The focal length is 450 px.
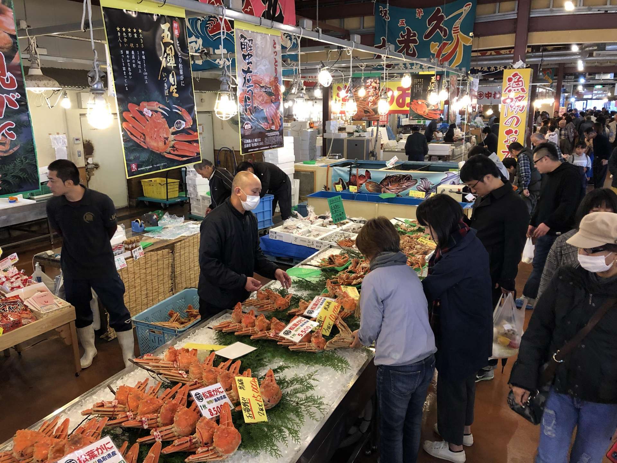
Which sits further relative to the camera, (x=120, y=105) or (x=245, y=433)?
(x=120, y=105)

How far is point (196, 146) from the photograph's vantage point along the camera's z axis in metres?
3.59

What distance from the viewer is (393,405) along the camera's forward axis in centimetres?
248

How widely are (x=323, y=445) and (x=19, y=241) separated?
8.30 meters

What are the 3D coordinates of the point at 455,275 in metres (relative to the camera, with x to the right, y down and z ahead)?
(0.82, 0.24, 2.49)

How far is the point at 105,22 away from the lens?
275 cm

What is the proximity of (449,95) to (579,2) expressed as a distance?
3020mm

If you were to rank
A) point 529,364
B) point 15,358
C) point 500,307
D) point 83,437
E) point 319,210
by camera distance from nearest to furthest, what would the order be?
point 83,437 → point 529,364 → point 500,307 → point 15,358 → point 319,210

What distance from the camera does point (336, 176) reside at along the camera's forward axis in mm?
8062

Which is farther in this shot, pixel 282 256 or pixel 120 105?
pixel 282 256

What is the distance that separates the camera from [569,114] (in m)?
18.0

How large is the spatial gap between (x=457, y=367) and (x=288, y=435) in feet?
3.83

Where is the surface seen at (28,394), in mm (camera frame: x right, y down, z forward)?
(-2529, 1472, 4039)

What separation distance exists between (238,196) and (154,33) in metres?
1.26

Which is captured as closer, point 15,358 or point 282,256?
point 15,358

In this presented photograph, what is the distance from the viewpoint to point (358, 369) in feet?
8.61

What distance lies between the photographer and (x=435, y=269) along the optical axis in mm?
2549

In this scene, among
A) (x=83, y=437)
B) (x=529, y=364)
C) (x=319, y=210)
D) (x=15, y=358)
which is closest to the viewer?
(x=83, y=437)

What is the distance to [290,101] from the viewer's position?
828cm

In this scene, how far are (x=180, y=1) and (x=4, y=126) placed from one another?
1.44m

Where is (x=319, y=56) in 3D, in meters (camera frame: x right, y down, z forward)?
(0.30, -4.82, 12.34)

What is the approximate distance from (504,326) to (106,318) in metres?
4.08

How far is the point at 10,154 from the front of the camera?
2.65 m
